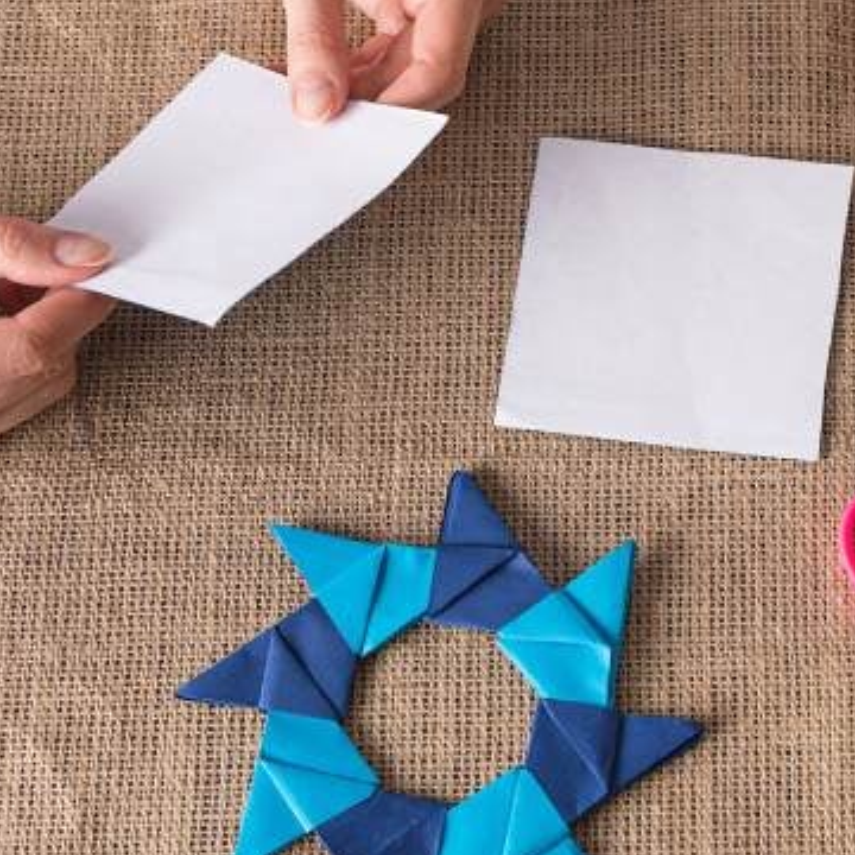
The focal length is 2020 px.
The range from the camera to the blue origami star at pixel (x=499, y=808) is 61 cm.
